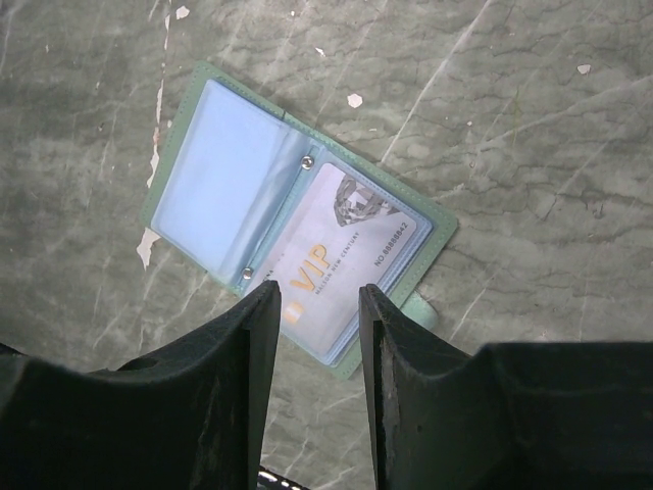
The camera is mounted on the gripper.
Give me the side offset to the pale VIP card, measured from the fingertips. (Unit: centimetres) right 0.7 centimeters
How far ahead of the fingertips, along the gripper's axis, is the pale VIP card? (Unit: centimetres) approx. 4.7 centimeters
